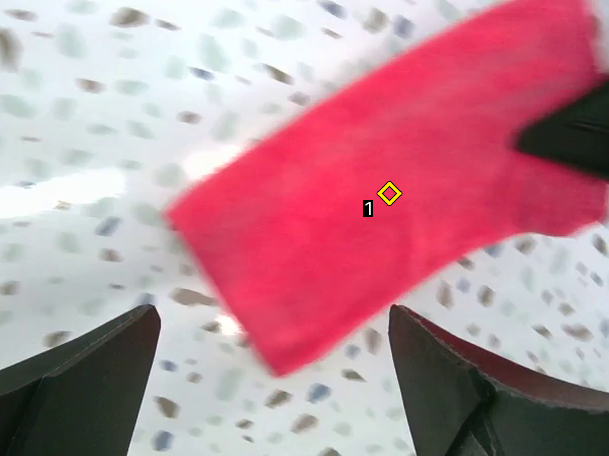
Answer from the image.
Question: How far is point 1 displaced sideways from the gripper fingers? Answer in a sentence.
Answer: To line the gripper up with point 1, it needs to move 7.8 cm to the right.

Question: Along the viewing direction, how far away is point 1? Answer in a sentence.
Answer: Point 1 lies at roughly 28.4 cm from the camera.

